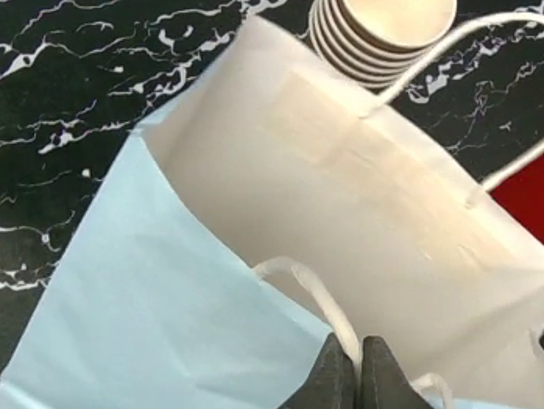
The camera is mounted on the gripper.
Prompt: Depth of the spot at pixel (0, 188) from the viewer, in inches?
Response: 19.0 in

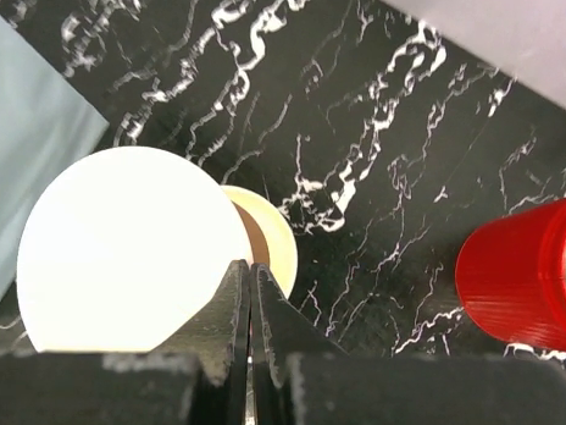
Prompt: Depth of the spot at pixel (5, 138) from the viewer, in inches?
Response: 11.8 in

